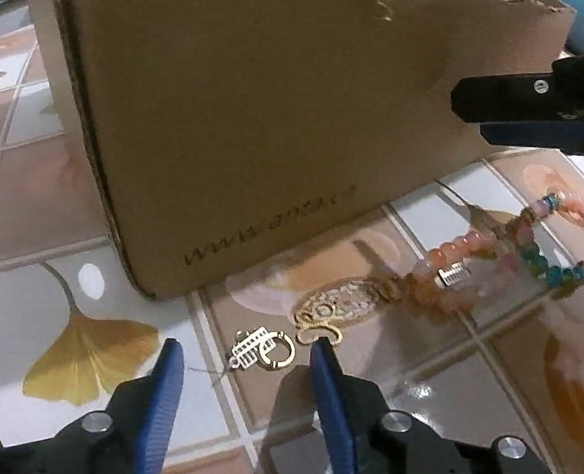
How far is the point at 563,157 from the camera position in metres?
0.258

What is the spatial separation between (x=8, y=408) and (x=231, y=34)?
13.6 cm

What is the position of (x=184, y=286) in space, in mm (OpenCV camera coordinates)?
(-38, 18, 138)

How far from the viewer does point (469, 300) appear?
6.14 inches

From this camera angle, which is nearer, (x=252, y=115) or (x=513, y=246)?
(x=252, y=115)

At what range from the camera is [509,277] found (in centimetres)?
16.8

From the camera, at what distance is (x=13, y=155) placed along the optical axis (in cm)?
19.1

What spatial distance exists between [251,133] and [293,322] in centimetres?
7.0

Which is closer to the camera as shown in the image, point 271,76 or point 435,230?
point 271,76

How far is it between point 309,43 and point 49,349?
132mm

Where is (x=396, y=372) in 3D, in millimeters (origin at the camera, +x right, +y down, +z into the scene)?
(38, 48, 131)

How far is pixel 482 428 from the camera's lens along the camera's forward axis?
0.388 ft

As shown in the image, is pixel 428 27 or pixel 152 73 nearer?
pixel 152 73

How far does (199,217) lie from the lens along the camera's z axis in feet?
0.384

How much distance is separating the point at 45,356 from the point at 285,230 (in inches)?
4.03

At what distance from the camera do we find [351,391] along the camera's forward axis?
0.304ft

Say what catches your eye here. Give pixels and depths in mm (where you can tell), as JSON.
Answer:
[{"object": "table", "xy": [0, 228], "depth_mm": 153}, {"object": "small gold ring charm", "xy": [262, 352]}, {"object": "open cardboard box", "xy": [278, 114], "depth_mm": 105}, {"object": "gold filigree pendant", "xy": [335, 306], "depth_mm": 148}]

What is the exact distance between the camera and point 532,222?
7.67 inches
